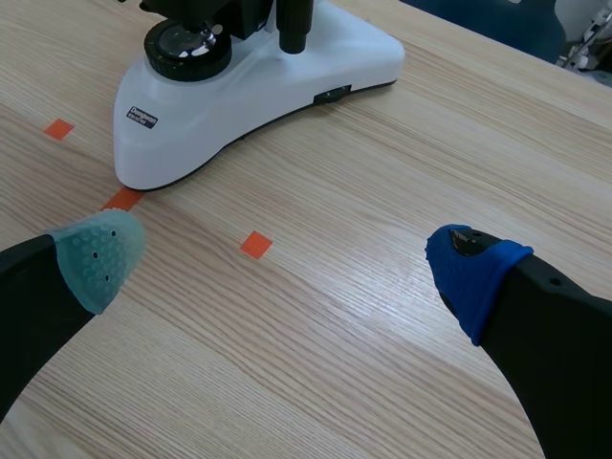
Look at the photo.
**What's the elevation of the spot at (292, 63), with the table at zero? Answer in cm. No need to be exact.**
6 cm

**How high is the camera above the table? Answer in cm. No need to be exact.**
28 cm

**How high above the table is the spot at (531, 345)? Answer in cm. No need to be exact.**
20 cm

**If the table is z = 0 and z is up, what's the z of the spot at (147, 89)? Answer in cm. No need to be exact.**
6 cm

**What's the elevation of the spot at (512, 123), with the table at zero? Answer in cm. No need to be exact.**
0 cm

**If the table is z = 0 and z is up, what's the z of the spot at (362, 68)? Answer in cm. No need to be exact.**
4 cm

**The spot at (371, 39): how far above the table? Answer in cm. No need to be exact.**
5 cm

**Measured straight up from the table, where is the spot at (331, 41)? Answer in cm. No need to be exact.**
6 cm

